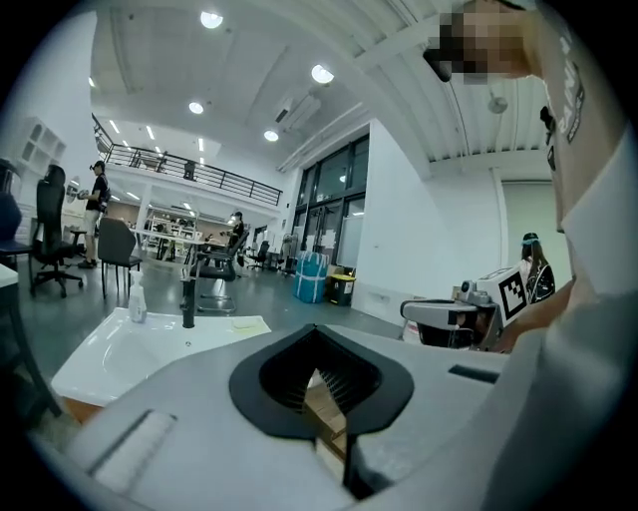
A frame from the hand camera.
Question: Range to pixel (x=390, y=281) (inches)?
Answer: roughly 96.7 in

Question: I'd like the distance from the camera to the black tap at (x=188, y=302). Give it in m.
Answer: roughly 0.423 m

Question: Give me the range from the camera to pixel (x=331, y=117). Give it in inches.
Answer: roughly 163.2 in

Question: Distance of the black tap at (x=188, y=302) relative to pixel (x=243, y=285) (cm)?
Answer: roughly 285.6 cm

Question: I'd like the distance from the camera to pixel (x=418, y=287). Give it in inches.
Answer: roughly 81.7 in

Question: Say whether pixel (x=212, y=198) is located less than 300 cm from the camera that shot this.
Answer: no

